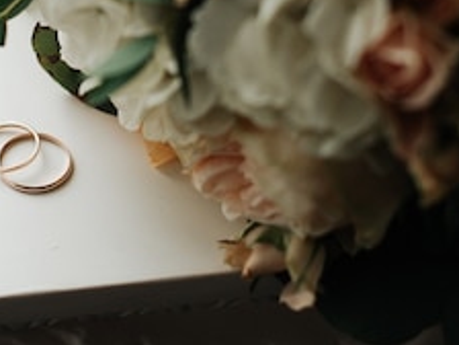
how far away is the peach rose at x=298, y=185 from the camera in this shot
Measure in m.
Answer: 0.565 metres
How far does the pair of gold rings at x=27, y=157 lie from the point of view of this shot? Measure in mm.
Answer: 678 millimetres
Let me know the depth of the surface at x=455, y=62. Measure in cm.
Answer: 53.0 centimetres
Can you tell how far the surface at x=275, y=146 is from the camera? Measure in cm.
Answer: 56.5 centimetres
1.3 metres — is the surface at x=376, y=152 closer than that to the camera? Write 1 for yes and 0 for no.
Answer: 1
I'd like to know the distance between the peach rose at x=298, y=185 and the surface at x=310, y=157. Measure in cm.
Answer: 0.9 centimetres
